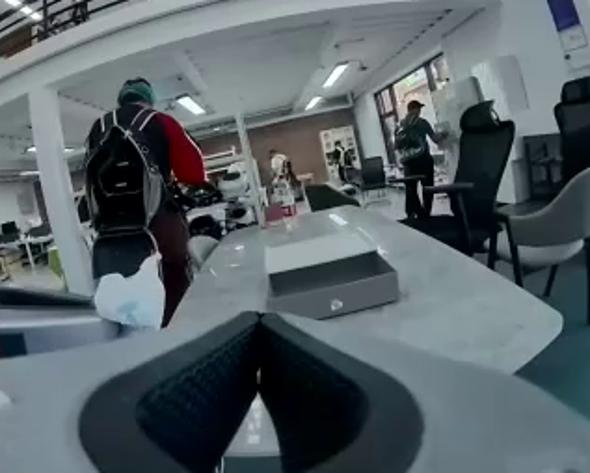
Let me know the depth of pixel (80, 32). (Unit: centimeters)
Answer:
About 174.6 cm
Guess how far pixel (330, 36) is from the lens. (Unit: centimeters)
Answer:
About 300.3 cm
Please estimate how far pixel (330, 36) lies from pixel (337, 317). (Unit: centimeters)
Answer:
About 367.4 cm
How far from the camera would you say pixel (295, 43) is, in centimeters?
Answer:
About 324.2 cm
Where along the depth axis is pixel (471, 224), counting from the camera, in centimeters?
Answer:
About 145.8 cm
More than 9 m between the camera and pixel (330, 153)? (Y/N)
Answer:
N
